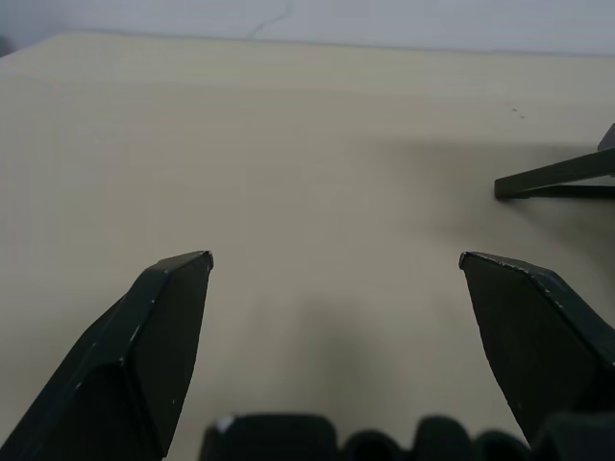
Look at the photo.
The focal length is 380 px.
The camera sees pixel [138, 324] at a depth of 0.06 m.
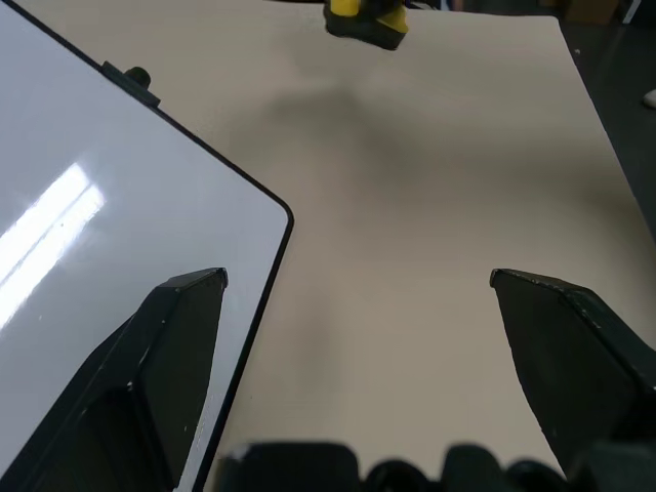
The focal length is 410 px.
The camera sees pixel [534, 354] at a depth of 0.08 m.
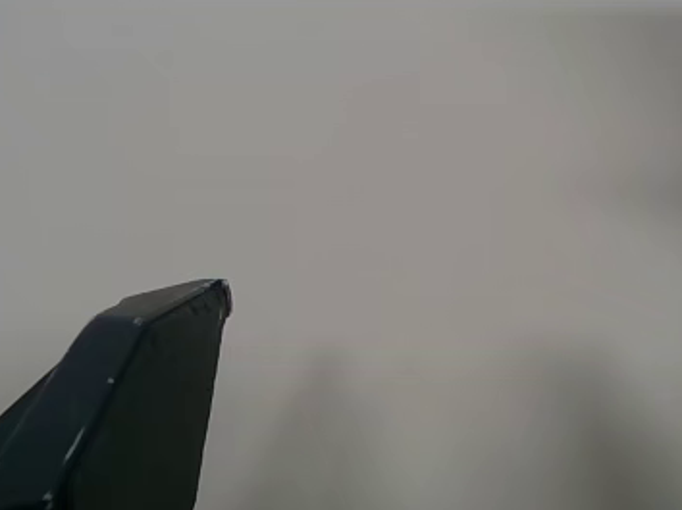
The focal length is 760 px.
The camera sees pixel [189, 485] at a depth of 0.09 m.
